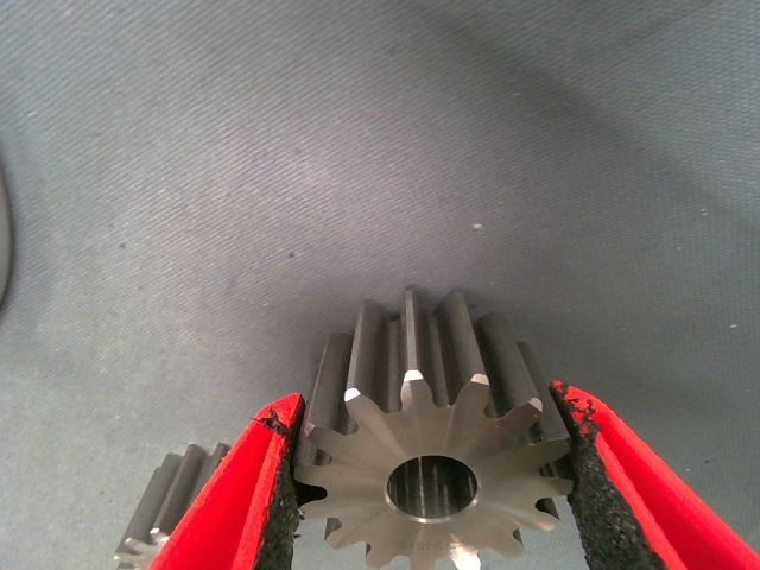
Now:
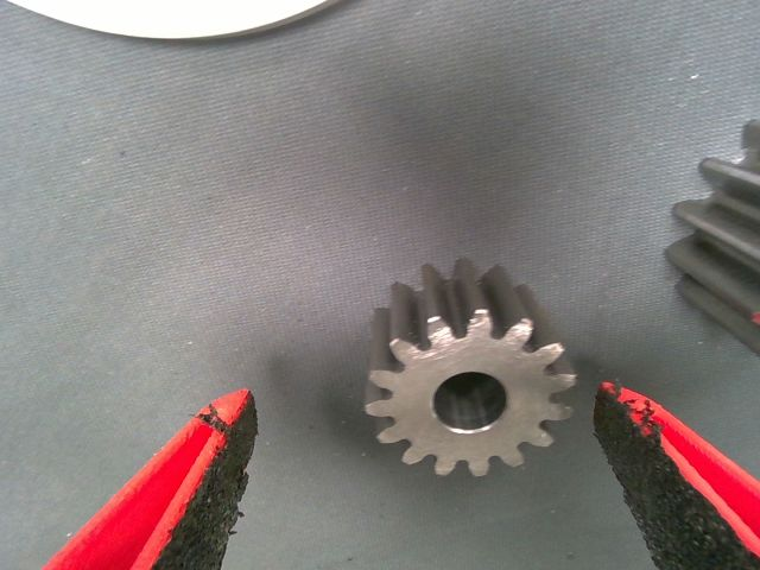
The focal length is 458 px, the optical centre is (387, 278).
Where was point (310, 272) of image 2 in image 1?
[117, 467]
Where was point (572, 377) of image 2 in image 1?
moved
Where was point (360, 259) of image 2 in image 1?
[144, 453]
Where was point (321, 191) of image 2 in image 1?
[85, 424]
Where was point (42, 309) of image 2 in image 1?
out of view
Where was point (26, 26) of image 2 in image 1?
out of view
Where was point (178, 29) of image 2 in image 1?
out of view
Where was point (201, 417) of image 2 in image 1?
on the gripper
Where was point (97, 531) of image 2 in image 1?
on the gripper
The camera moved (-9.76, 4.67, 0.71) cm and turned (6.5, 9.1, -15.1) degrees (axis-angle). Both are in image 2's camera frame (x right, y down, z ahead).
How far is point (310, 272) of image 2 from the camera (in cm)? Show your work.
In image 1: (117, 467)
Lens distortion: small
With the camera's turn undone = (117, 467) rotated by (-6.5, -9.1, 15.1) degrees = (-67, 456)
Shift in x = -67 − 310 = -377 px
Pixels from centre = -67 − 387 = -454 px
Depth = (focal length × move right − pixels from centre × move ahead) / shift = (458 × (-9.76) − (-454) × 0.71) / (-377) = (-4470.08 − (-322.34)) / (-377) = -4147.74 / (-377) = 11.0 cm
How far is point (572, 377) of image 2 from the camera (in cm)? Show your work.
In image 1: it moved, so can't triangulate
Depth ≈ 8.9 cm
